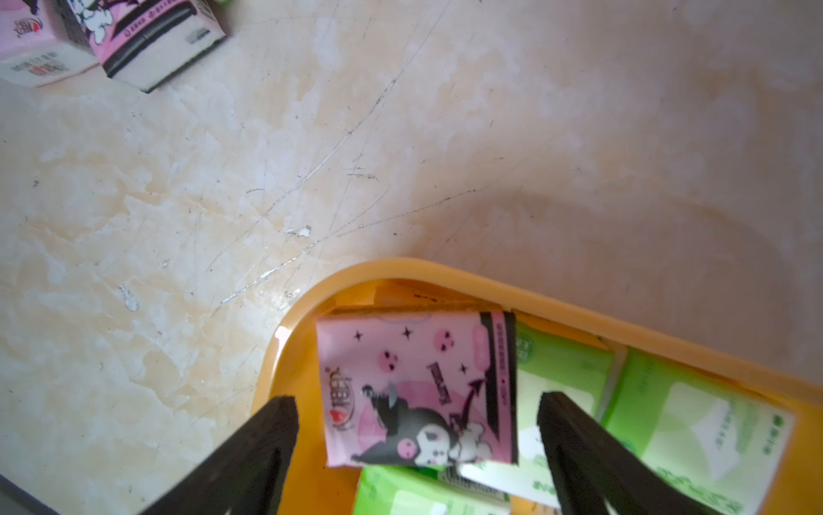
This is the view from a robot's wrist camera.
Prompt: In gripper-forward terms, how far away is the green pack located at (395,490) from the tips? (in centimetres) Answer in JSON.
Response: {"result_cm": 1.2}

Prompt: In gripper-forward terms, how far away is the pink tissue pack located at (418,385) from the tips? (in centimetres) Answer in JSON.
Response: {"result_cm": 0.9}

